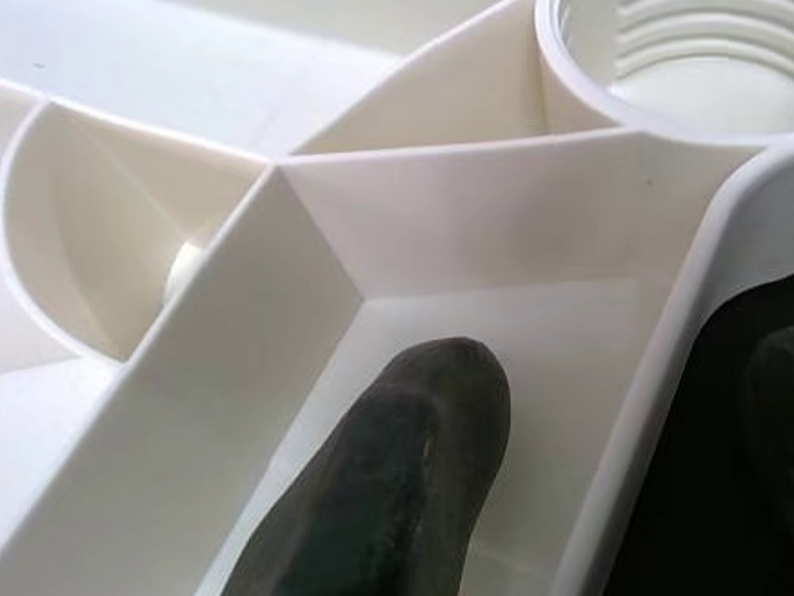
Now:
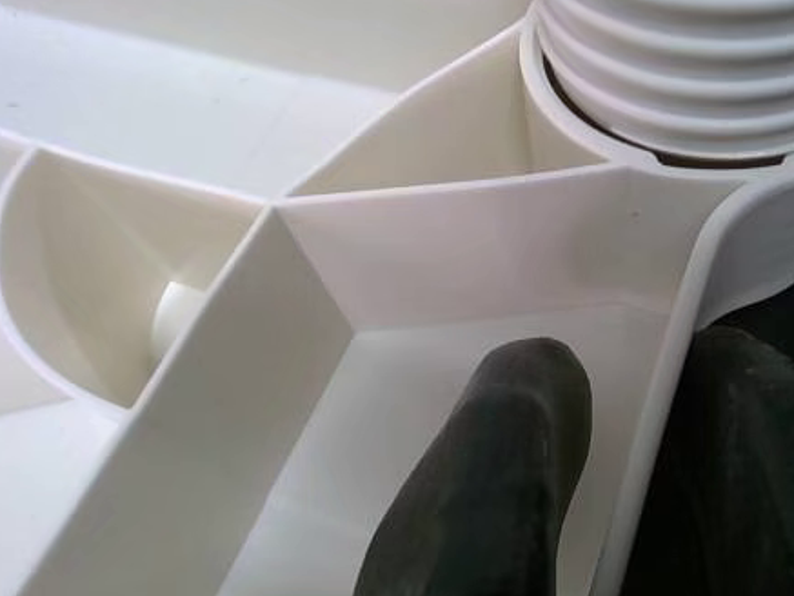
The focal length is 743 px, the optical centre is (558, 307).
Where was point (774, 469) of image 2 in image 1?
on the gripper
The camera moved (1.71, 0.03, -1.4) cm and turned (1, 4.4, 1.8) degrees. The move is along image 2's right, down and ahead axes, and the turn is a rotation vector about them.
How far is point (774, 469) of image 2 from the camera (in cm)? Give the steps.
In image 1: it moves with the camera, so can't triangulate
Depth ≈ 6.5 cm
